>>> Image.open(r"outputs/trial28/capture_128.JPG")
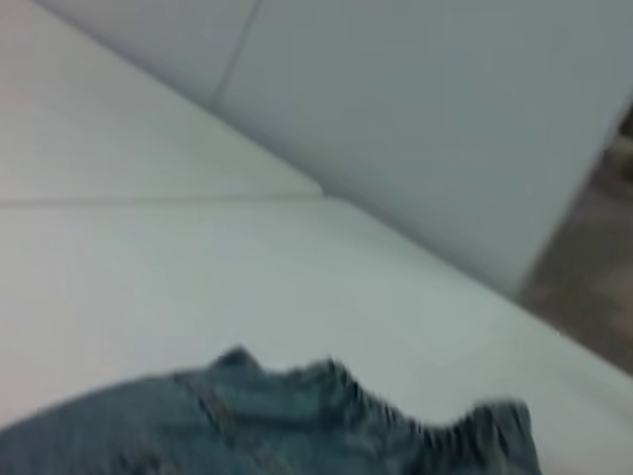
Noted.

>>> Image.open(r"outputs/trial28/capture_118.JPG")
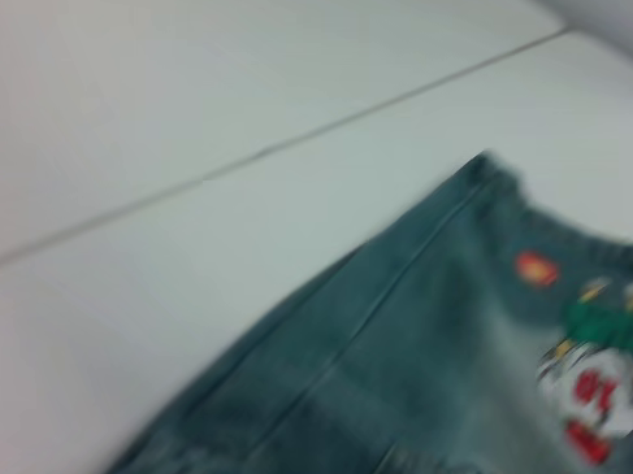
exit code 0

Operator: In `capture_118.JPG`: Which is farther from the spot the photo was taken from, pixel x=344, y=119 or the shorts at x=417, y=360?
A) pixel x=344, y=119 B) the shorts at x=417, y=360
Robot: A
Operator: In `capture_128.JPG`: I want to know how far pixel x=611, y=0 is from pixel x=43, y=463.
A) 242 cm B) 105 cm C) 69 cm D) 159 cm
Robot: C
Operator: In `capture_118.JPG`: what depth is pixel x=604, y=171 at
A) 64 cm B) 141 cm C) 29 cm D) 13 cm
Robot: A
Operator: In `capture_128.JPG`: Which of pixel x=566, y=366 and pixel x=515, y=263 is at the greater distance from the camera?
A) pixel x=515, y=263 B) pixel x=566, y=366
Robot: A
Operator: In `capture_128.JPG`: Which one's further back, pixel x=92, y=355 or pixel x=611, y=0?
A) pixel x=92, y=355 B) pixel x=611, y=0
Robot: B
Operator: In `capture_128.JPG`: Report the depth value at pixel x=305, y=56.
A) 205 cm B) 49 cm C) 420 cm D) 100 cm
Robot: D
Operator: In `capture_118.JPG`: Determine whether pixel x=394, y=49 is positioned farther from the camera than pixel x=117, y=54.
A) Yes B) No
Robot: A
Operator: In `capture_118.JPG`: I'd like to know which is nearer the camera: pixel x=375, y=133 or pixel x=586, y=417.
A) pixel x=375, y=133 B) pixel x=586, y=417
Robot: B
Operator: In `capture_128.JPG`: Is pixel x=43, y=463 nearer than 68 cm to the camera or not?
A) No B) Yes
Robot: B
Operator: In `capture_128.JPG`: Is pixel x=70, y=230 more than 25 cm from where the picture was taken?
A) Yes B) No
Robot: A
